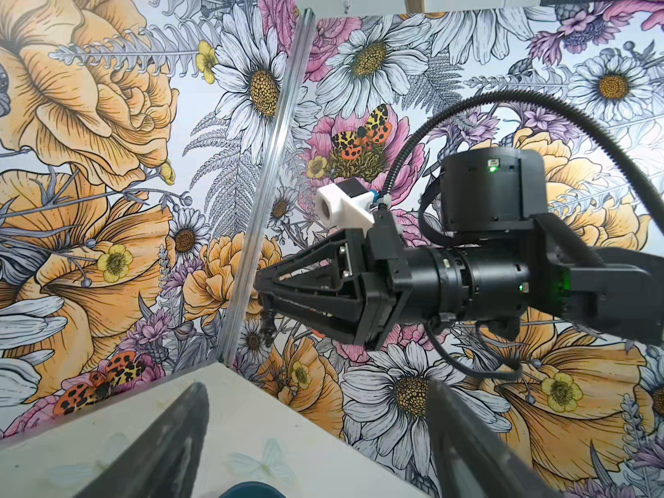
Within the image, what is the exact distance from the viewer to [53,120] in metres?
0.372

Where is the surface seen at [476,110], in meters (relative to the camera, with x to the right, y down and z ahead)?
(0.312, -0.283, 0.615)

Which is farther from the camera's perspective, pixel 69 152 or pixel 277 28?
pixel 277 28

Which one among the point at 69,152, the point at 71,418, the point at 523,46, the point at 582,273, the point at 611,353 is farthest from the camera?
the point at 523,46

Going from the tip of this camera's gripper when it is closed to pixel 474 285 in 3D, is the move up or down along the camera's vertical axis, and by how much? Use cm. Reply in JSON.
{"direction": "up", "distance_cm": 2.3}

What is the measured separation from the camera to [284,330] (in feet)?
2.525

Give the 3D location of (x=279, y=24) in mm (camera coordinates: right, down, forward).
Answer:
(-139, -547, 704)

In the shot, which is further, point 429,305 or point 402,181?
point 402,181

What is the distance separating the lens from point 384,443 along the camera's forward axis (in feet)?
2.154

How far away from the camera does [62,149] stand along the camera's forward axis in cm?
38.8

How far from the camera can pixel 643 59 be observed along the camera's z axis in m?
0.521

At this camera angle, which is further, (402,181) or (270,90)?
(270,90)

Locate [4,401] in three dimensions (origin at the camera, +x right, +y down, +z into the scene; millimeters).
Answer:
(-493, 216, 403)

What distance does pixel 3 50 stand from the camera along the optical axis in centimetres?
31.6

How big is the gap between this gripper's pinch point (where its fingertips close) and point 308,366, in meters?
0.687

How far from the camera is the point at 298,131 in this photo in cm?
78.2

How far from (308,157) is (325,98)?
0.156 meters

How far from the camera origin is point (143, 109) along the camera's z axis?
1.556ft

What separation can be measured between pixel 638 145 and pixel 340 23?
0.697 meters

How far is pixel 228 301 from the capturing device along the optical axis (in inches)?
31.41

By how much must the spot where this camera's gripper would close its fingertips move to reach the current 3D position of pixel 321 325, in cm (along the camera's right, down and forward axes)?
(-0.3, 0.7, 12.1)

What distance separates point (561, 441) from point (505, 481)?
0.657 m

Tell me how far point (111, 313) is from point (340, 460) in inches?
20.16

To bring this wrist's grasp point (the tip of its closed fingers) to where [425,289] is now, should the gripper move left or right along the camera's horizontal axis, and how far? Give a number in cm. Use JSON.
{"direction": "right", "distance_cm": 7.2}

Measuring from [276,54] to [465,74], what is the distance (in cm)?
47.3

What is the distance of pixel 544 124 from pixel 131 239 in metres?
0.829

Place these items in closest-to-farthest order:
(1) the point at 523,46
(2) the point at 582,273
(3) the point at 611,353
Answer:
(2) the point at 582,273 → (3) the point at 611,353 → (1) the point at 523,46
